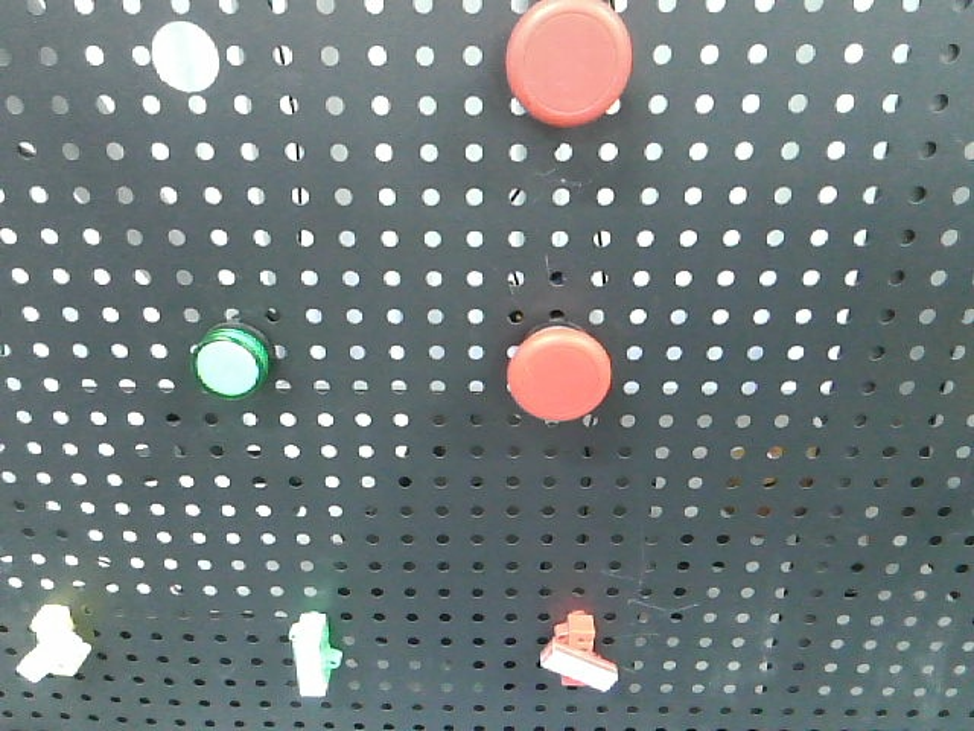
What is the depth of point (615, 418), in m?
0.310
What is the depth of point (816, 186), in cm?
26.9
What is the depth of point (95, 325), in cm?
29.8
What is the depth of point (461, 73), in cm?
25.4
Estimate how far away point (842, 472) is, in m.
0.324
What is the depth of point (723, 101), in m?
0.258
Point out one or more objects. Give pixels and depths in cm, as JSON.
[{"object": "green round push button", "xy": [227, 361], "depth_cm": 28.7}, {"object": "black perforated pegboard panel", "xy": [763, 512], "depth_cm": 33.4}]
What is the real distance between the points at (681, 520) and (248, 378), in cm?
19.6
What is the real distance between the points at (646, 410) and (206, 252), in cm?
18.4
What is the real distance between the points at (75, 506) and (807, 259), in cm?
32.8
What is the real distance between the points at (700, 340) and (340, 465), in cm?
15.9
